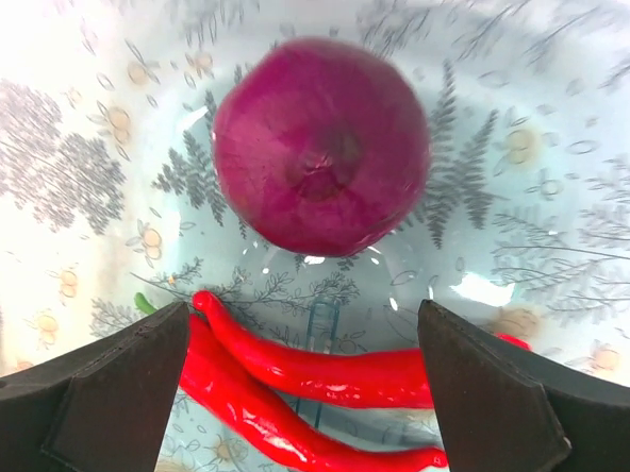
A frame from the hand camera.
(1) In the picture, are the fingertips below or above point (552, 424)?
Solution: above
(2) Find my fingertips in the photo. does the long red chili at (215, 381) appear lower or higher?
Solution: lower
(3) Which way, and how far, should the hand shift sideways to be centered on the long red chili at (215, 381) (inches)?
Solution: 1.6 in left
